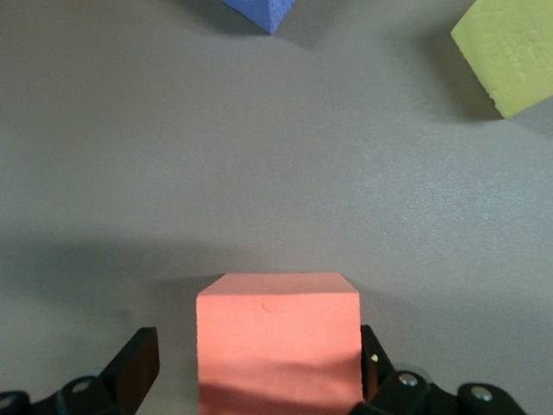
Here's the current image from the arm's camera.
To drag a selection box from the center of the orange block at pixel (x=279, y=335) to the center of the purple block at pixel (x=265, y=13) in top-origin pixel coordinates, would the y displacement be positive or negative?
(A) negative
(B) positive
A

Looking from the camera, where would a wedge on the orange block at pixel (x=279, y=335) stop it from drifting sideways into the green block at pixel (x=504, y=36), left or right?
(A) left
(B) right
B

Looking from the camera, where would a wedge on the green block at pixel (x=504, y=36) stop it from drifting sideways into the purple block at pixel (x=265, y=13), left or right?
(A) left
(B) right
A

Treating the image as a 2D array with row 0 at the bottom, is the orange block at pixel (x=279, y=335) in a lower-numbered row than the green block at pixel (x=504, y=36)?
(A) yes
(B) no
A

